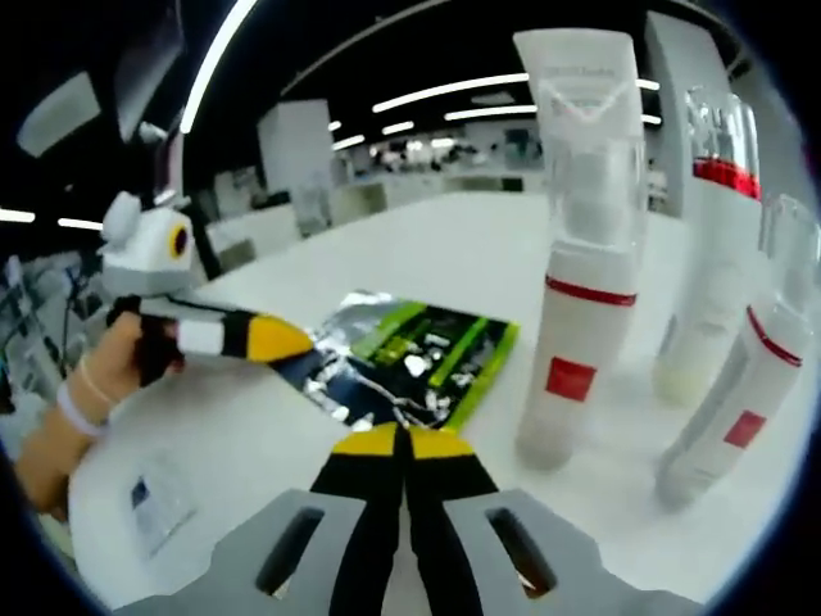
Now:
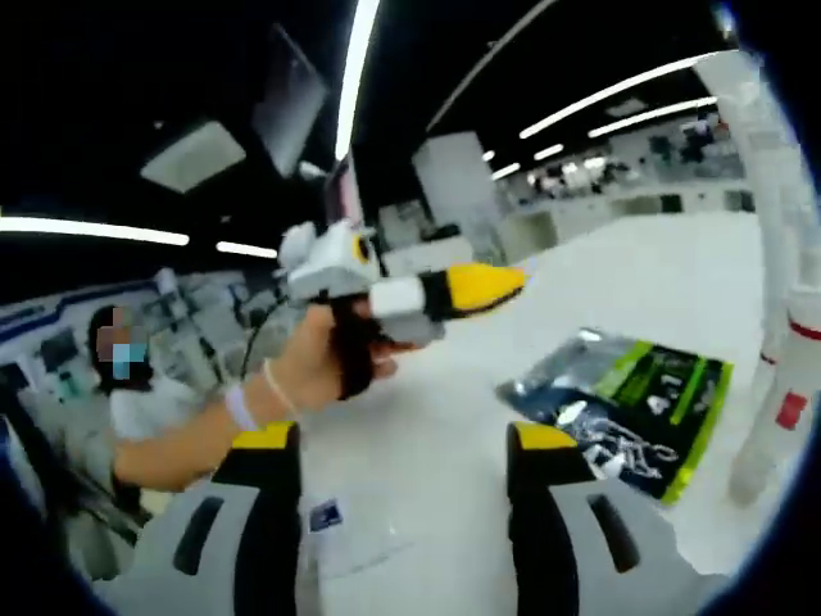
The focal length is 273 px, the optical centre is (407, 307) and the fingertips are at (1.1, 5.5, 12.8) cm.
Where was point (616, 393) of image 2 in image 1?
[373, 353]
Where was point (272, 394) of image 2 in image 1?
[91, 391]
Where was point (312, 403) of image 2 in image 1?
[123, 395]
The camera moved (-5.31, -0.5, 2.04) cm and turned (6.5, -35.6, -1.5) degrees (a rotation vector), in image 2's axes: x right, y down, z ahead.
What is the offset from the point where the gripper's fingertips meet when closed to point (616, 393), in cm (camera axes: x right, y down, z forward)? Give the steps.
Same point in image 1: (373, 353)
Lens distortion: too large to triangulate
Depth by eye: about 13.4 cm
Right of the camera: about 13.8 cm
Down from the camera: about 5.7 cm
Offset = (right, down, depth) - fingertips = (13.8, 5.7, 13.4) - (1.1, 5.5, 12.8) = (12.7, 0.2, 0.6) cm
Is that point where the fingertips would close? no
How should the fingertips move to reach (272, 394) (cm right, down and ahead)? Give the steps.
Same point in image 1: (91, 391)
Lens distortion: too large to triangulate
Depth by eye: about 19.5 cm
Right of the camera: about -11.0 cm
Down from the camera: about 7.1 cm
Offset = (right, down, depth) - fingertips = (-11.0, 7.1, 19.5) - (1.1, 5.5, 12.8) = (-12.1, 1.6, 6.7) cm
Is that point where the fingertips would close? no
